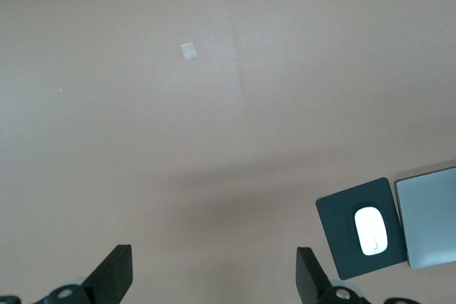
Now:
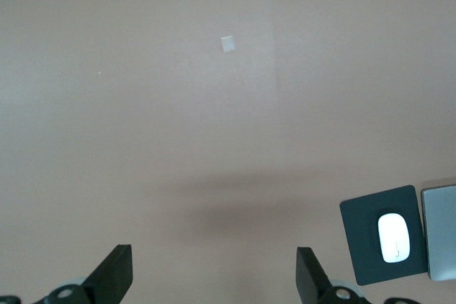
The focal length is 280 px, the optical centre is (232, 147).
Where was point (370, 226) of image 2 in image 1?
[347, 221]
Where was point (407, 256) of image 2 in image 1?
[385, 248]
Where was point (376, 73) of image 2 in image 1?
[340, 68]
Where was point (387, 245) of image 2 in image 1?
[365, 238]
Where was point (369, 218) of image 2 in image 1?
[346, 213]
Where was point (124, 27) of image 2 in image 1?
[82, 42]
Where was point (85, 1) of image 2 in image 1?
[39, 19]
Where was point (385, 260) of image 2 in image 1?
[365, 253]
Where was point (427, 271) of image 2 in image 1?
[406, 260]
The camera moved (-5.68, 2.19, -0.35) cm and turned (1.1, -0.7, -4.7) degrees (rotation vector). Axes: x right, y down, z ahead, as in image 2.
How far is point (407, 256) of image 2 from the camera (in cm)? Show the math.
Same point in image 1: (385, 248)
Lens distortion: small
With the camera's turn undone = (385, 248) rotated by (-1.1, 0.7, 4.7) degrees = (381, 267)
Disparity in x = 381 - 407 = -26 px
Pixels from centre = 381 - 232 = 149 px
Depth = (focal length * move right - pixels from centre * move ahead) / disparity = (280 * (-5.68) - 149 * (-0.35)) / (-26) = (-1590.4 - (-52.15)) / (-26) = -1538.25 / (-26) = 59.2 cm
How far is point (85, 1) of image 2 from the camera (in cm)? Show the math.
Same point in image 1: (39, 19)
Lens distortion: small
With the camera's turn undone = (39, 19) rotated by (-1.1, 0.7, 4.7) degrees = (56, 12)
Disparity in x = 56 - 85 = -29 px
Pixels from centre = 56 - 232 = -176 px
Depth = (focal length * move right - pixels from centre * move ahead) / disparity = (280 * (-5.68) - (-176) * (-0.35)) / (-29) = (-1590.4 - 61.6) / (-29) = -1652 / (-29) = 57.0 cm
